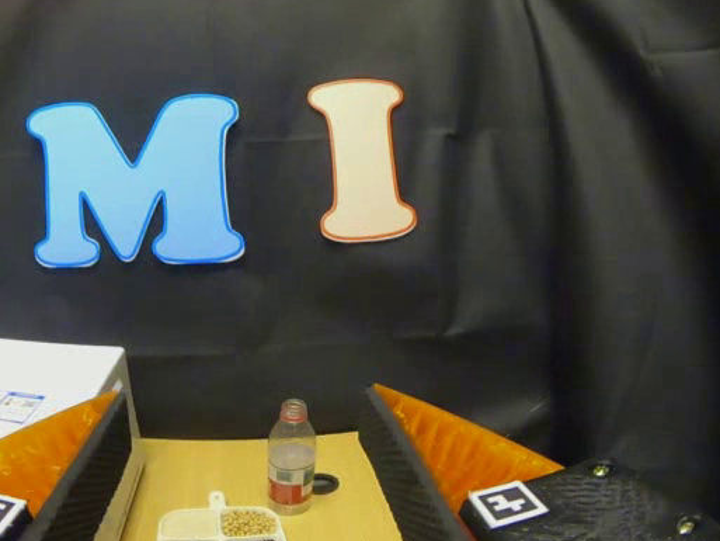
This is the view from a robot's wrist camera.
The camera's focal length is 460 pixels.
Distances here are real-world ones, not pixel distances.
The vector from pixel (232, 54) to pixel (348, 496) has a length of 0.77m.
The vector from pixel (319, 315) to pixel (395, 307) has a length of 0.13m.
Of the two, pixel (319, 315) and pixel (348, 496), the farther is pixel (319, 315).
